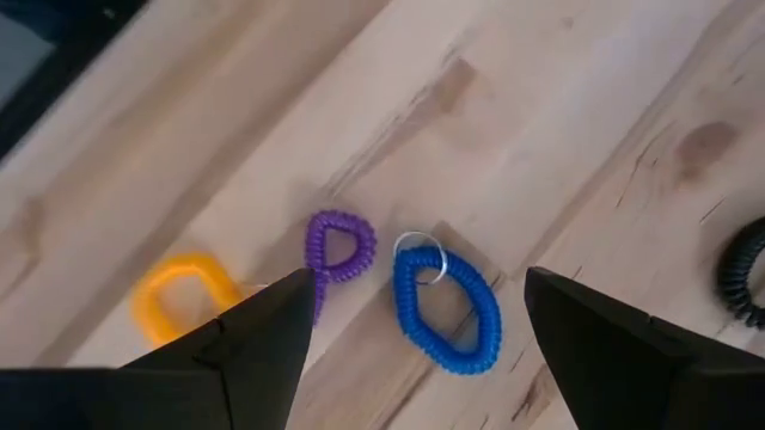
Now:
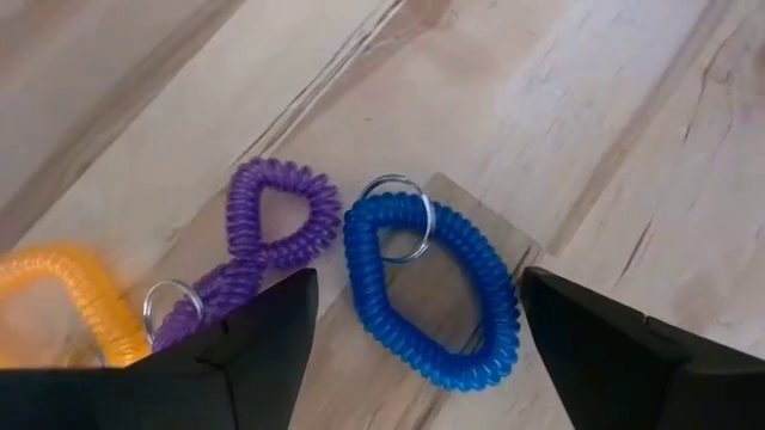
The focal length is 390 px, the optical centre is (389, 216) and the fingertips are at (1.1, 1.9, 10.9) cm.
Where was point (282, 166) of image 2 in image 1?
[340, 216]
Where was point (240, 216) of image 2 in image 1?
[313, 249]
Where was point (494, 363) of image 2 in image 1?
[482, 360]
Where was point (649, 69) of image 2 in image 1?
[599, 154]
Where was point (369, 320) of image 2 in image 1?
[407, 327]
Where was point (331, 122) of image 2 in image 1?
[372, 181]
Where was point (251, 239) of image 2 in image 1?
[320, 264]
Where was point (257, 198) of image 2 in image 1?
[323, 236]
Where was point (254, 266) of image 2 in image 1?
[321, 282]
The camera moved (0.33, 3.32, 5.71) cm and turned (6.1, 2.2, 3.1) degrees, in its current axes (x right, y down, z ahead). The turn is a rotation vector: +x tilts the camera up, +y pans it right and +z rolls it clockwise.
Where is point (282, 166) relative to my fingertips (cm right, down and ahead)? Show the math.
In image 1: (340, 216)
Lens distortion: small
With the camera's turn undone = (340, 216) rotated by (-6.1, -2.2, -3.1) degrees = (326, 261)
Shift in y = 261 - 166 = 95 px
Pixels from centre = 261 - 216 = 45 px
Depth = (focal length * move down - pixels from centre * move ahead) / shift = (390 * 3.32 - 45 * 5.71) / 95 = (1294.8 - 256.95) / 95 = 1037.85 / 95 = 10.9 cm
Right of the camera = (x - centre x) * depth / focal length = (282 - 389) * 10.9 / 390 = -3.0 cm
Down from the camera = (y - centre y) * depth / focal length = (166 - 216) * 10.9 / 390 = -1.4 cm
From the fingertips = (right, down, depth) - fingertips = (-3.0, -1.4, 10.9) - (1.1, 1.9, 10.9) = (-4.1, -3.3, 0.0) cm
Is that point where the fingertips would close? no
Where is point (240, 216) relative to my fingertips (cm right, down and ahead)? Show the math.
In image 1: (313, 249)
Lens distortion: small
With the camera's turn undone = (313, 249) rotated by (-6.1, -2.2, -3.1) degrees = (299, 296)
Shift in y = 296 - 216 = 80 px
Pixels from centre = 296 - 216 = 80 px
Depth = (focal length * move down - pixels from centre * move ahead) / shift = (390 * 3.32 - 80 * 5.71) / 80 = (1294.8 - 456.8) / 80 = 838 / 80 = 10.5 cm
Right of the camera = (x - centre x) * depth / focal length = (240 - 389) * 10.5 / 390 = -4.0 cm
Down from the camera = (y - centre y) * depth / focal length = (216 - 216) * 10.5 / 390 = 0.0 cm
From the fingertips = (right, down, depth) - fingertips = (-4.0, 0.0, 10.5) - (1.1, 1.9, 10.9) = (-5.1, -1.9, -0.4) cm
Is that point where the fingertips would close? no
